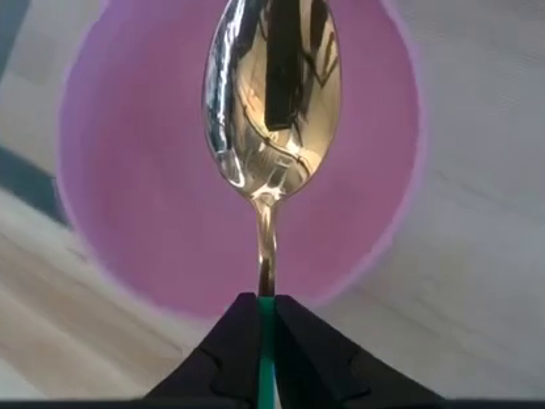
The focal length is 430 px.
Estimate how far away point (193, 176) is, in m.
0.233
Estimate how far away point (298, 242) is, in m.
0.207
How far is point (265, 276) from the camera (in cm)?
11.1
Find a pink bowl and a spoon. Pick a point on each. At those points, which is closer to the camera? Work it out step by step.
Pink bowl: at (162, 218), depth ≈ 22.3 cm
Spoon: at (272, 78), depth ≈ 10.8 cm
Comparison: 10.8 < 22.3
Closer to the camera: spoon
